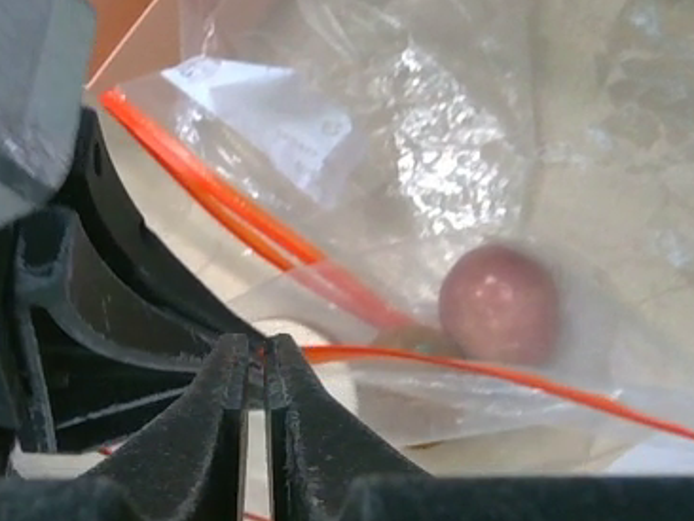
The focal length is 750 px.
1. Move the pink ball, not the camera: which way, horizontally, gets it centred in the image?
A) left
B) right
A
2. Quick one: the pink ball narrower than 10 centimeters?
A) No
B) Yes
B
